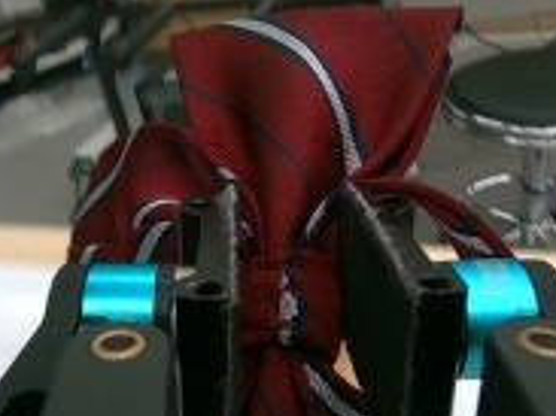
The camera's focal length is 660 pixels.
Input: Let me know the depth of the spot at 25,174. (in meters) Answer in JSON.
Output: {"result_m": 2.14}
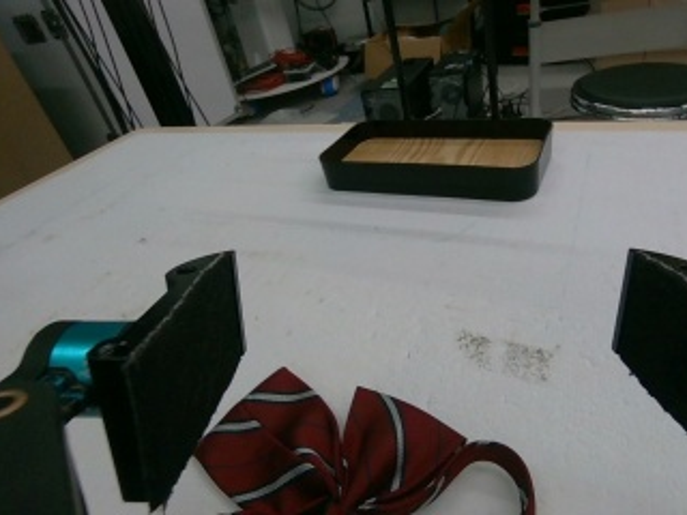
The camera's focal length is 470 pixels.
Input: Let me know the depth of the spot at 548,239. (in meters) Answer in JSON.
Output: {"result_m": 0.31}
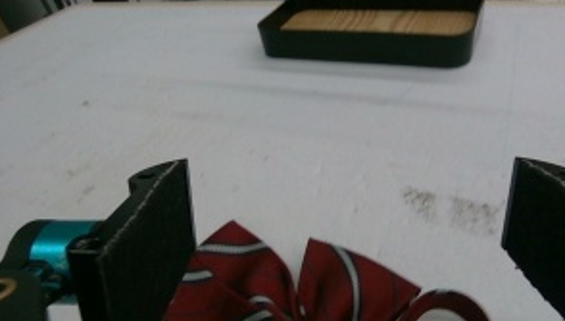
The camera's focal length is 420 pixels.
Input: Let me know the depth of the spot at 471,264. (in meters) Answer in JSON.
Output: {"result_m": 0.19}
